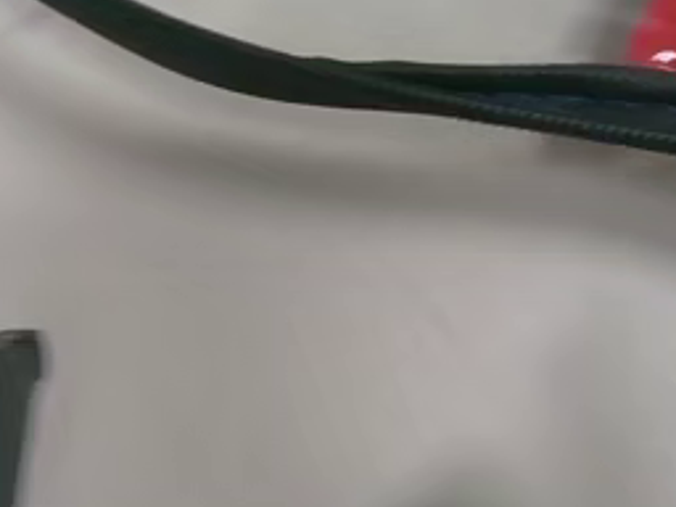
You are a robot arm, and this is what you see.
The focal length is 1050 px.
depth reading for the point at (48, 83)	152 millimetres.
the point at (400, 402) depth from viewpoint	123 millimetres.
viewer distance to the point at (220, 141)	146 millimetres.
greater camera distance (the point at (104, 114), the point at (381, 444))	The point at (104, 114).
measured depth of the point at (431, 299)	132 millimetres.
